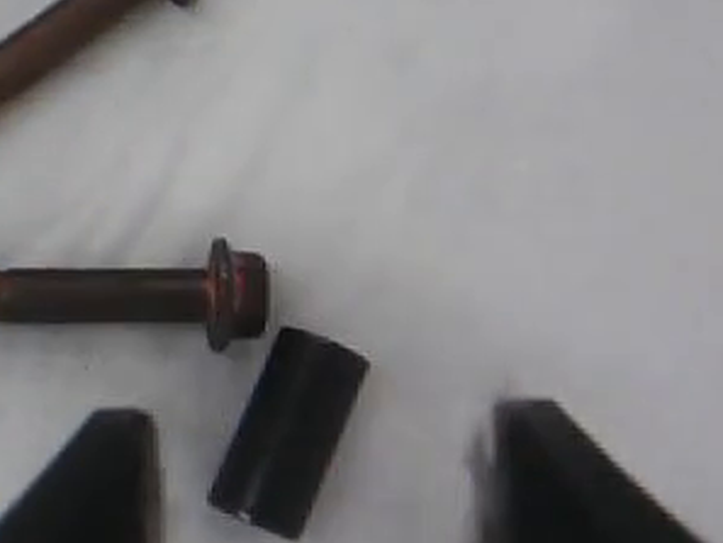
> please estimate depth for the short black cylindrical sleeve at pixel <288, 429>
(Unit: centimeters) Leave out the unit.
21.2
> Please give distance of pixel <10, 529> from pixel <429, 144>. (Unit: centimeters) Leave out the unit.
15.8
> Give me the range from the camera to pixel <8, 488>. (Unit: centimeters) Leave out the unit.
20.9
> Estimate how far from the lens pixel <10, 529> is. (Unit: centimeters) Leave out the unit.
9.3
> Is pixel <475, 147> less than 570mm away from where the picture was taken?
yes
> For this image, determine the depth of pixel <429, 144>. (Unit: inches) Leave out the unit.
9.4
